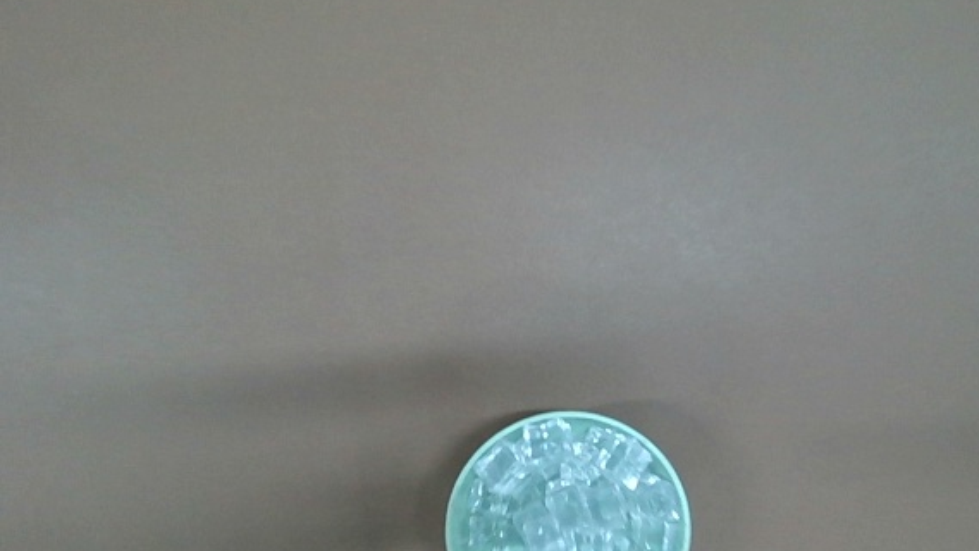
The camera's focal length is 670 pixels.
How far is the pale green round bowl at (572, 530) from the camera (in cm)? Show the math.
Actual span ≈ 13.5 cm
Opposite edges: (446, 530), (690, 530)
Apparent span = 690 - 446 = 244 px
Depth = focal length * actual span / apparent span = 670 * 13.5 / 244 = 37.1 cm
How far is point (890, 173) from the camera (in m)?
0.394
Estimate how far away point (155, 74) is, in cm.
38.7
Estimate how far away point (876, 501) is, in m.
0.417
